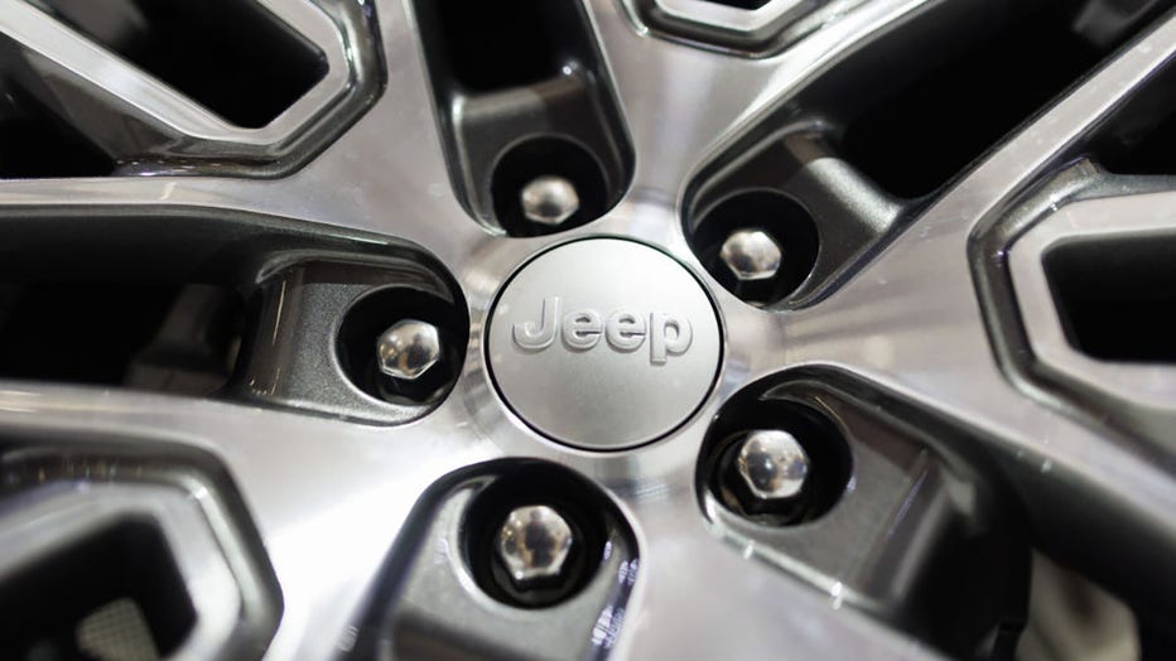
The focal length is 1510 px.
Input: To pick up the lug nut at pixel (x=771, y=471), how wide is it across?
Output: 22 mm.
Input: Looking at the picture, what's the actual width of the lug nut hole at pixel (x=403, y=346)?
Output: 36 mm.
Input: Judging by the image, how wide do you think the chrome lug nut at pixel (x=534, y=545) is?
Output: 22 mm.
Input: Looking at the circular hub cap at pixel (x=603, y=345), how wide is it?
Output: 62 mm.
Input: What is the true length of the jeep logo at pixel (x=608, y=328), not its size in pixels?
Output: 49 mm.
Input: Any idea how far the chrome lug nut at pixel (x=534, y=545) is from the jeep logo at pixel (x=608, y=328)?
Output: 61 mm.
